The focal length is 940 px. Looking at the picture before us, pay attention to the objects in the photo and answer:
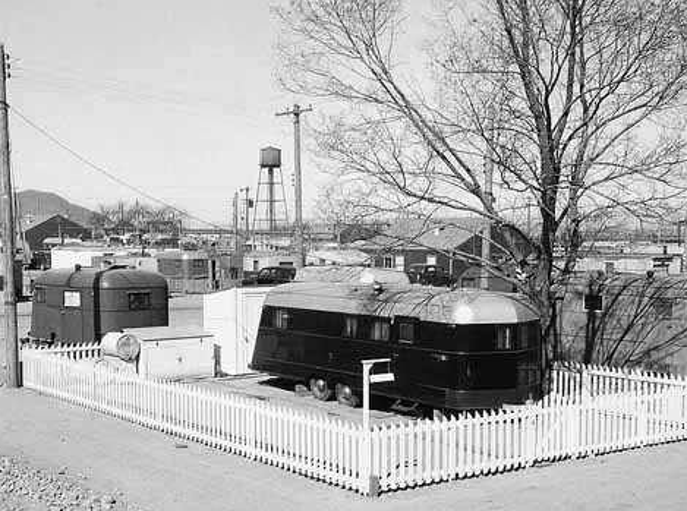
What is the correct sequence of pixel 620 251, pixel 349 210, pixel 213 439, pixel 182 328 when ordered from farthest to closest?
pixel 620 251 > pixel 182 328 > pixel 349 210 > pixel 213 439

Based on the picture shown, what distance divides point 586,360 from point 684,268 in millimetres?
19794

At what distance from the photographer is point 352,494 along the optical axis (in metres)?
10.9

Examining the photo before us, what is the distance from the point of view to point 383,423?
48.7ft

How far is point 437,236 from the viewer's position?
170 ft

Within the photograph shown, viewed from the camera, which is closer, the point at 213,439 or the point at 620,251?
the point at 213,439

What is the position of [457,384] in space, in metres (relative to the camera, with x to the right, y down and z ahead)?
(1.71, 1.94, 14.08)

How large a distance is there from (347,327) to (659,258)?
30.9 meters

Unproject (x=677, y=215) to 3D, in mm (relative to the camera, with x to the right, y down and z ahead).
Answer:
(6024, -704, 17250)

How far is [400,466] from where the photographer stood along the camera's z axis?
11.3 meters

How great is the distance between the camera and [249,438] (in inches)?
501

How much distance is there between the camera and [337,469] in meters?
11.3

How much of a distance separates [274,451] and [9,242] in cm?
930

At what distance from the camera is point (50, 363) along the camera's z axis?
18030mm

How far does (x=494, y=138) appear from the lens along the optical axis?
17.1 meters

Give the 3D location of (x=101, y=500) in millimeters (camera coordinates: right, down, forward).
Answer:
(-2711, 2744, 10310)

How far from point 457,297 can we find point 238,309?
7.92 metres

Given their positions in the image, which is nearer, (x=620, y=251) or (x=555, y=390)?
(x=555, y=390)

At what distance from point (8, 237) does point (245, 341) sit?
5638 millimetres

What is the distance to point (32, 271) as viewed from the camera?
56.5 m

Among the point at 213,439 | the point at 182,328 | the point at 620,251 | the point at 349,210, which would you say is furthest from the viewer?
the point at 620,251

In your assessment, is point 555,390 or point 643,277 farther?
point 643,277

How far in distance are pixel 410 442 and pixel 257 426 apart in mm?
2505
